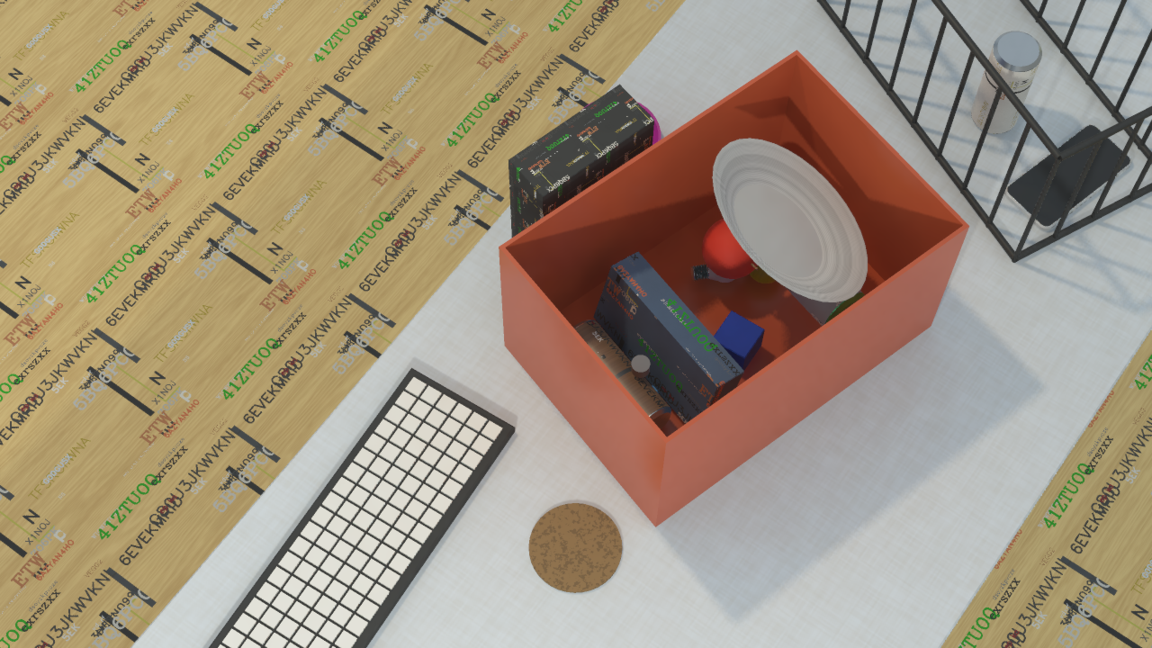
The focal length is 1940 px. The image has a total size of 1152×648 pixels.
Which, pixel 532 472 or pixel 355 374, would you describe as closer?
pixel 532 472

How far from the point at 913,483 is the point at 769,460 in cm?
15.0

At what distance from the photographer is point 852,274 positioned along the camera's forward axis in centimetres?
195.0

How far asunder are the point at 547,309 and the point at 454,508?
253mm

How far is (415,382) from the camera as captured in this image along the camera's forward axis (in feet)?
6.690

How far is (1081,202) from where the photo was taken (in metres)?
2.154

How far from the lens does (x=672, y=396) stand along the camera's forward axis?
6.635ft

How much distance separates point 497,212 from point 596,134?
0.924m

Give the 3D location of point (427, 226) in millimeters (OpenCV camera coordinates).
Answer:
(-217, -143, 2847)

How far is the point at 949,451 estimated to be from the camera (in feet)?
6.651

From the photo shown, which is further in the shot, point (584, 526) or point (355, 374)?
point (355, 374)

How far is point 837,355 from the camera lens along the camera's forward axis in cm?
193.9

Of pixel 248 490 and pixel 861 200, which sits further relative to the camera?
pixel 248 490

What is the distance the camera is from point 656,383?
2.037 metres

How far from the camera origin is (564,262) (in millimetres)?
2002

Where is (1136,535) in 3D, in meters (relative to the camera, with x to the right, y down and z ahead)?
(0.762, 0.288, 2.640)

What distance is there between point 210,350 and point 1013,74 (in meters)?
1.232
